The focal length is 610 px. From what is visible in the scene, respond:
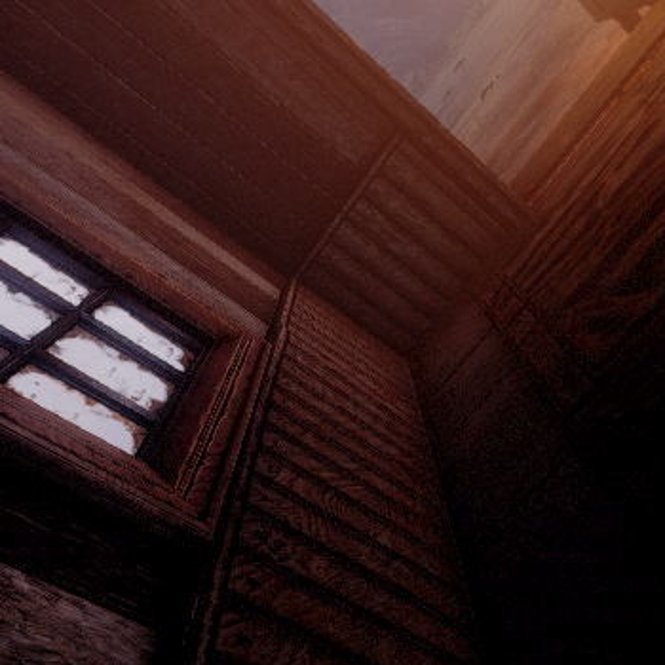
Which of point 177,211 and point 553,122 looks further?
point 553,122

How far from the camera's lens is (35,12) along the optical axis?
332 cm

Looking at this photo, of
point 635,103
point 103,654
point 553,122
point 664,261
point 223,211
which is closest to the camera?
point 103,654

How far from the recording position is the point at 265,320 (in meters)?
2.83

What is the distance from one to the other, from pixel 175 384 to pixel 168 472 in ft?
1.96

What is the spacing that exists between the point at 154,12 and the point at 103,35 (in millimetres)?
269

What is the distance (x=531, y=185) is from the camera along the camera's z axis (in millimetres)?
3617

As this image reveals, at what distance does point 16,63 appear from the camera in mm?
3384

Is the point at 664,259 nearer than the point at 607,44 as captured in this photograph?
Yes

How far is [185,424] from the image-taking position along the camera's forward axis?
1.59 meters

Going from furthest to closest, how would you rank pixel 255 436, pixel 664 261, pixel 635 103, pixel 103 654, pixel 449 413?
pixel 635 103 > pixel 449 413 > pixel 664 261 > pixel 255 436 > pixel 103 654

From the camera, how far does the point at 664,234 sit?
6.82ft

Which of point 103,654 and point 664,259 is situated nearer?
point 103,654

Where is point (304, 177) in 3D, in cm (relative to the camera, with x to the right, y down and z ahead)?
(-12, -79, 349)

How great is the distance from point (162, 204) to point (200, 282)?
0.76m

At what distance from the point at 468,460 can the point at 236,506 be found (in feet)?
3.83

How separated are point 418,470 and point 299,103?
2.02 m

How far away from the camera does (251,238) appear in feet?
11.8

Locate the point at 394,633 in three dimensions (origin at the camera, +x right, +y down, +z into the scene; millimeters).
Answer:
(150, 739, 1385)

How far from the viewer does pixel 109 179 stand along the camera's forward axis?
306 cm

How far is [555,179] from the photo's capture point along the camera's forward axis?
3.47 m

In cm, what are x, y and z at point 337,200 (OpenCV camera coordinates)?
(5, -69, 352)

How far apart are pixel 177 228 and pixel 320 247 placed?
0.79m
